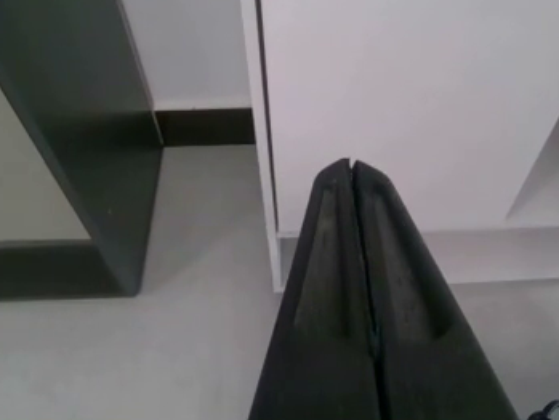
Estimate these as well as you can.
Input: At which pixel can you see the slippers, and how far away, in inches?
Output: No slippers in view, so I can't say.
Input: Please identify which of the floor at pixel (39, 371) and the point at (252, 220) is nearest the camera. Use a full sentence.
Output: Looking at the floor at pixel (39, 371) and the point at (252, 220), what sits nearer the lens is the floor at pixel (39, 371).
